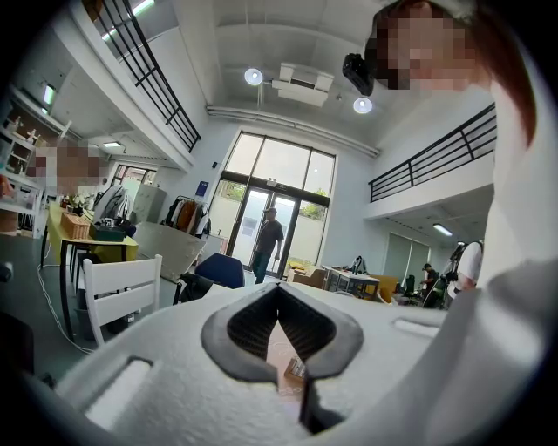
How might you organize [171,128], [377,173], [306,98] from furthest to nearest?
[377,173] → [306,98] → [171,128]

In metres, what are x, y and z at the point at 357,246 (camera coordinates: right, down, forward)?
(2.449, 0.818, 3.672)

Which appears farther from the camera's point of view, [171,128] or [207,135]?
[207,135]

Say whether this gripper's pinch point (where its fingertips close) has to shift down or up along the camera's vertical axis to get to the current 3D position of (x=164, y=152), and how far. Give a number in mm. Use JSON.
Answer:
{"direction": "up", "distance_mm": 1703}

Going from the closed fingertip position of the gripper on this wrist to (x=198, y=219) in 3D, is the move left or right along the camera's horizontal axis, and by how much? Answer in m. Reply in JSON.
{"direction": "left", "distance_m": 2.014}

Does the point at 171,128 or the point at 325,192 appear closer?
the point at 171,128

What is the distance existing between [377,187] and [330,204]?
1736mm

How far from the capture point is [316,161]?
4.261 m

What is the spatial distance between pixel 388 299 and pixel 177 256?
5.741 metres

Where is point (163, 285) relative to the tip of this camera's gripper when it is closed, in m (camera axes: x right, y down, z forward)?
(-1.745, 0.940, 1.375)

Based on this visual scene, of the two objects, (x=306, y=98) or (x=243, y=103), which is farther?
(x=243, y=103)

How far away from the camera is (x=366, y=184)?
13.078 ft

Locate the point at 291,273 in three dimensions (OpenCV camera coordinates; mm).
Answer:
(303, 1270, 2929)

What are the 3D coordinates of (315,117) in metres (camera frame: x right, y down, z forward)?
(1.281, -3.610, 3.844)

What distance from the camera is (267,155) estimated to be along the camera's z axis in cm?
419.7

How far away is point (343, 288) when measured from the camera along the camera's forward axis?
230.2 centimetres

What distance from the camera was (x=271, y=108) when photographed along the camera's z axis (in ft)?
12.394

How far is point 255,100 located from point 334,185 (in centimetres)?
423.9

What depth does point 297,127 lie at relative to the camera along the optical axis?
3744mm

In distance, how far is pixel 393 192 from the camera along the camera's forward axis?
117.33 inches

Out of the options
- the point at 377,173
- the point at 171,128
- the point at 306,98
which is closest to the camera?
the point at 171,128

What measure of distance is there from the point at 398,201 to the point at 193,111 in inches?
248.55

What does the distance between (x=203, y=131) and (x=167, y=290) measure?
486.3cm

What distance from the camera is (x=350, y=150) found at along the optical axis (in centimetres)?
403.1

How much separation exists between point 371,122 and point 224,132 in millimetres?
5154

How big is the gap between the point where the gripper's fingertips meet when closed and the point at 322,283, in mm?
3174

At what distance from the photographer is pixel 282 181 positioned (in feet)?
13.379
